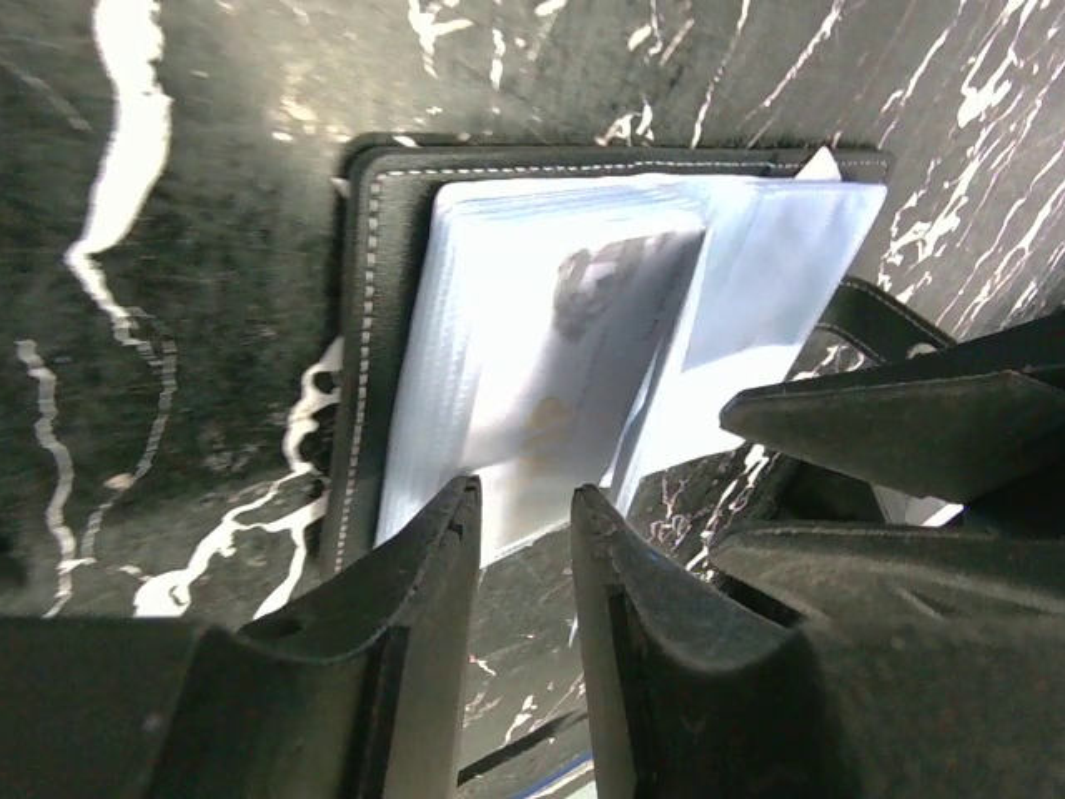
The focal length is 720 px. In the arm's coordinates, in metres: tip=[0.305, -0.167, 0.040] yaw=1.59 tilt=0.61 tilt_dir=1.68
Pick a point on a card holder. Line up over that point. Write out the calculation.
Card holder: pixel (396, 175)
Going straight down, the gripper lands at: (491, 456)
Offset right in the image ~ -0.007 m
Offset up in the image ~ 0.062 m
Image right, in the arm's axes = (cos(yaw), sin(yaw)) = (cos(1.59), sin(1.59)) = (-0.019, 1.000)
Image up, in the arm's axes = (-sin(yaw), cos(yaw)) = (-1.000, -0.019)
Move = offset right * image right + offset up * image up = -0.007 * (-0.019, 1.000) + 0.062 * (-1.000, -0.019) = (-0.062, -0.008) m
New position = tip + move = (0.305, -0.167) + (-0.062, -0.008) = (0.243, -0.175) m
Length of the move = sqrt((-0.062)**2 + (-0.008)**2) = 0.063 m
Lined up before moving (within 0.02 m)? 0.063 >= 0.02, so no
